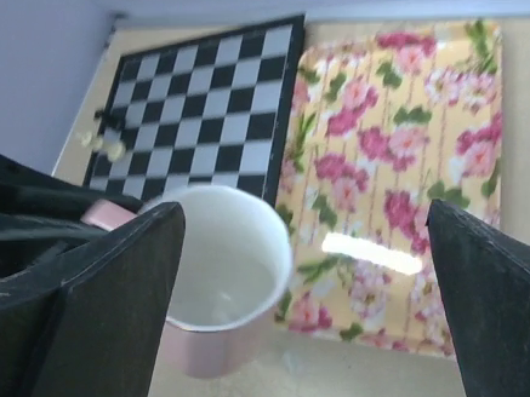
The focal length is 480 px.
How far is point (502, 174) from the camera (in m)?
0.396
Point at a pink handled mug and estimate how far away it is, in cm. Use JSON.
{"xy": [232, 280], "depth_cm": 28.8}
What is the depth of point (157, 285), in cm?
12.2
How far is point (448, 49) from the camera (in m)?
0.460
